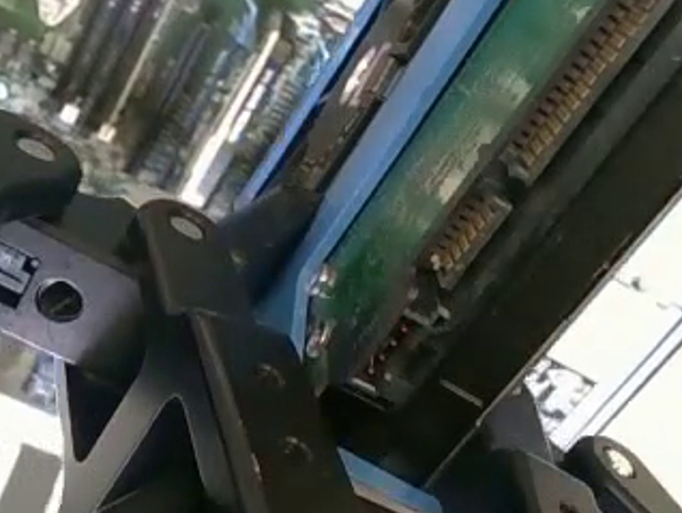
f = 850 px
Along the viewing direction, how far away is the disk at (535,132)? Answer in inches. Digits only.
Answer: 4.1
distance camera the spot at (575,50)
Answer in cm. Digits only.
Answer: 10.1
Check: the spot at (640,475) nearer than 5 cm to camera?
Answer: no
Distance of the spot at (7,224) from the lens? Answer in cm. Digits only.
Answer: 9.3
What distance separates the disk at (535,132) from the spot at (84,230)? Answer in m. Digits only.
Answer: 0.057
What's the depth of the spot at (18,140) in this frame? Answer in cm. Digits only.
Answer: 10.3
